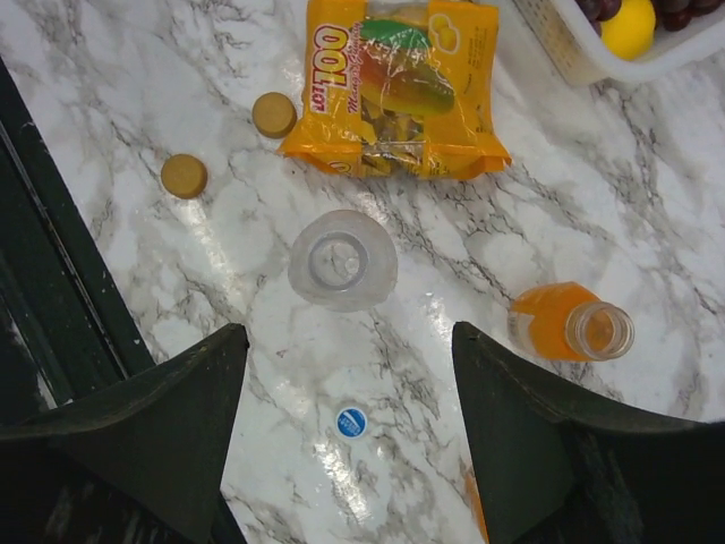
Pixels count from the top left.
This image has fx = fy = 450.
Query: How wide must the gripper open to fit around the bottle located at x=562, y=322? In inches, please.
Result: 2.3 inches
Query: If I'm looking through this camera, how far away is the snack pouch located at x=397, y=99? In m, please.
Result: 0.348 metres
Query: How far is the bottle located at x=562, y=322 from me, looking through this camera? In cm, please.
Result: 31.3 centimetres
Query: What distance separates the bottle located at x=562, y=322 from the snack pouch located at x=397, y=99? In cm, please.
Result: 20.9 centimetres
